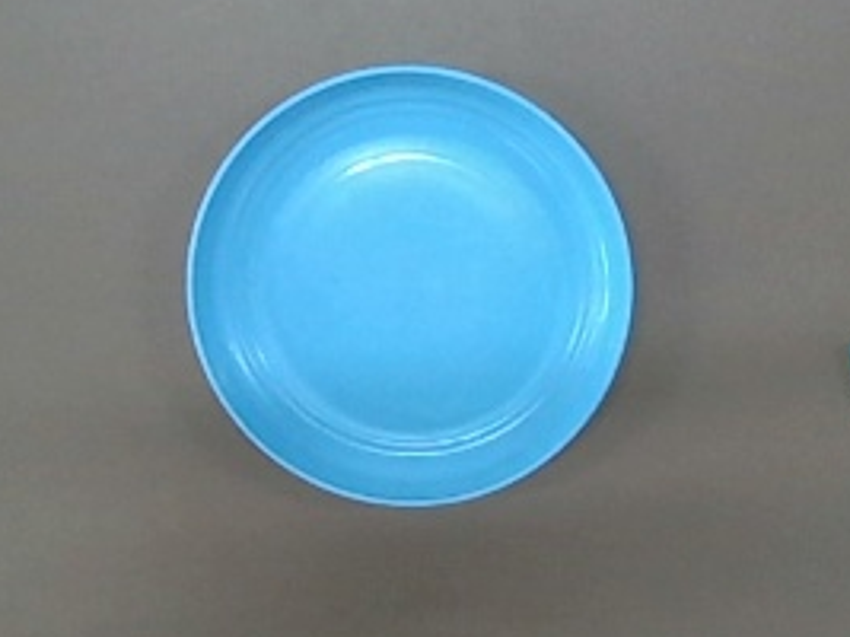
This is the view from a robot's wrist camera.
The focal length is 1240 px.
depth of the blue plate @ <412, 265>: 56.3 centimetres
breadth of the blue plate @ <412, 265>: 19.7 centimetres
